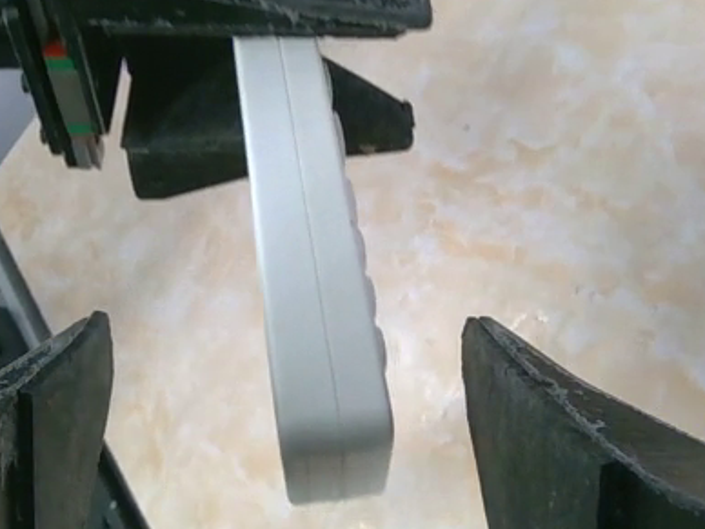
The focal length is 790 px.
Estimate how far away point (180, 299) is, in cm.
52.5
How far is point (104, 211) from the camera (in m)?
0.615
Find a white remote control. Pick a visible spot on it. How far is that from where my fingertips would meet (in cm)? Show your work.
Where the fingertips would meet: pixel (286, 334), depth ≈ 14.9 cm
White remote control: pixel (320, 300), depth ≈ 14.4 cm
Ahead = object depth - fingertip depth = 14.4 - 14.9 = -0.5 cm
Right of the fingertips ≈ 0.6 cm
Down from the fingertips ≈ -0.7 cm
Distance = √(ahead² + right² + down²) = √((-0.5)² + 0.6² + (-0.7)²) = 1.0 cm
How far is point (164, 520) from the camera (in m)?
0.460
